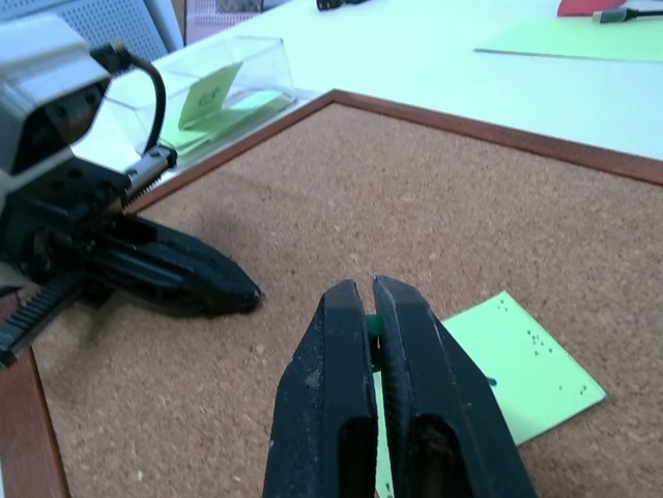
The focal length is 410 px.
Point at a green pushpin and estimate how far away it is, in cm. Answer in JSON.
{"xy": [371, 327], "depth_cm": 8.2}
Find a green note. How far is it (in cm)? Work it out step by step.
Location: (507, 362)
Opposite edges: (489, 300), (562, 420)
Apparent size = √((562 − 489)² + (420 − 300)²) = 140 px
Actual size ≈ 4.9 cm
Distance = focal length × actual size ÷ apparent size = 410 × 4.9 ÷ 140 = 14.4 cm
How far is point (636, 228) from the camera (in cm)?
17.2
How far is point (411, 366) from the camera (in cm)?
6.6
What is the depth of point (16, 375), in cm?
18.0
